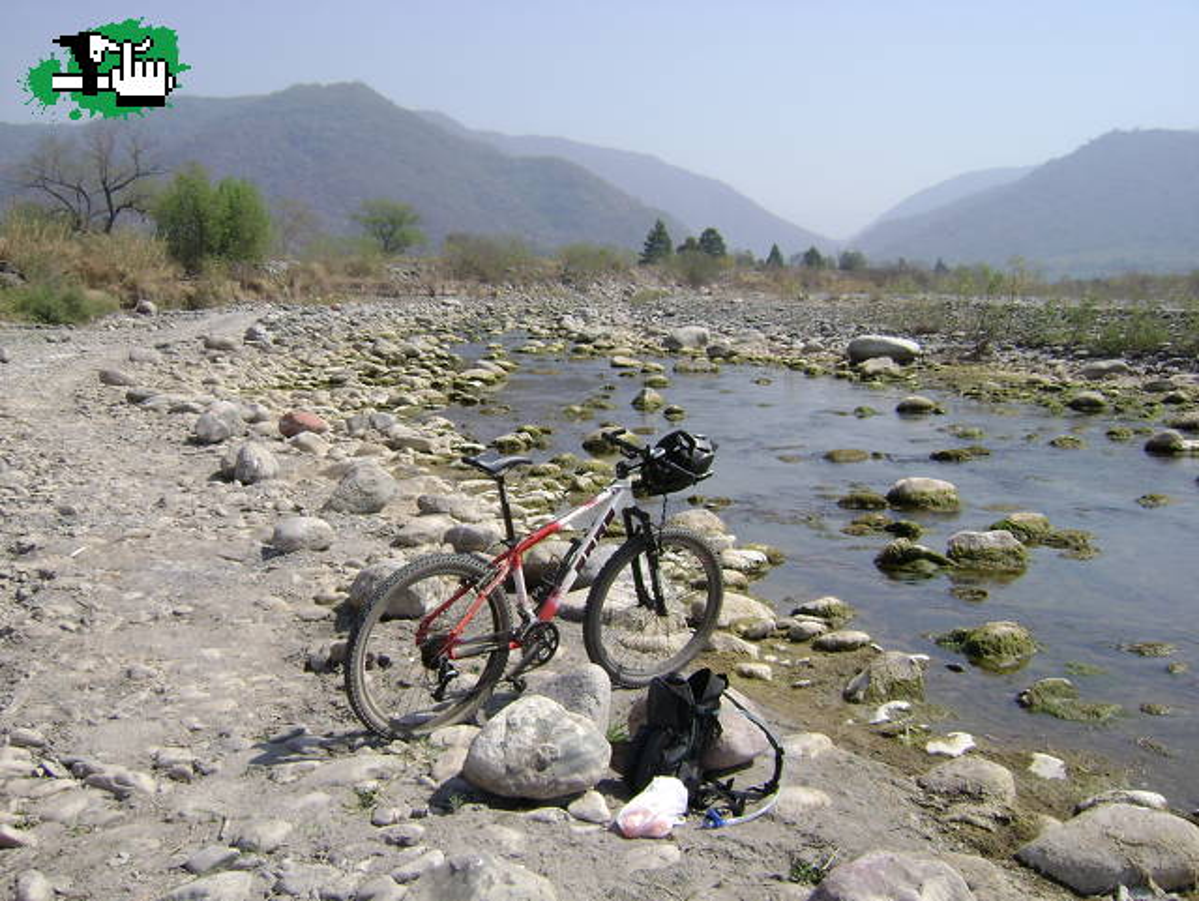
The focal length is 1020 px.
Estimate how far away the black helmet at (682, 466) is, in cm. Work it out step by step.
Edge pixels: (641, 462), (713, 462)
Actual size ≈ 30.4 cm
Size in pixels = 713 − 641 = 72 px
Distance = focal length × actual size ÷ size in pixels = 1020 × 30.4 ÷ 72 = 430.7 cm
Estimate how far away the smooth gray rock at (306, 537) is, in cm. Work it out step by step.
Edge pixels: (268, 540), (335, 535)
Actual size ≈ 39.3 cm
Size in pixels = √((335 − 268)² + (540 − 535)²) = 67 px
Distance = focal length × actual size ÷ size in pixels = 1020 × 39.3 ÷ 67 = 598.3 cm
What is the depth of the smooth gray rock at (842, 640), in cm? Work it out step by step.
Edge pixels: (812, 643), (871, 638)
Actual size ≈ 35.1 cm
Size in pixels = √((871 − 812)² + (643 − 638)²) = 59 px
Distance = focal length × actual size ÷ size in pixels = 1020 × 35.1 ÷ 59 = 606.8 cm
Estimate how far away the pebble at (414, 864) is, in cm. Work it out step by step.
Edge pixels: (394, 880), (444, 852)
Actual size ≈ 16.2 cm
Size in pixels = √((444 − 394)² + (880 − 852)²) = 57 px
Distance = focal length × actual size ÷ size in pixels = 1020 × 16.2 ÷ 57 = 289.9 cm
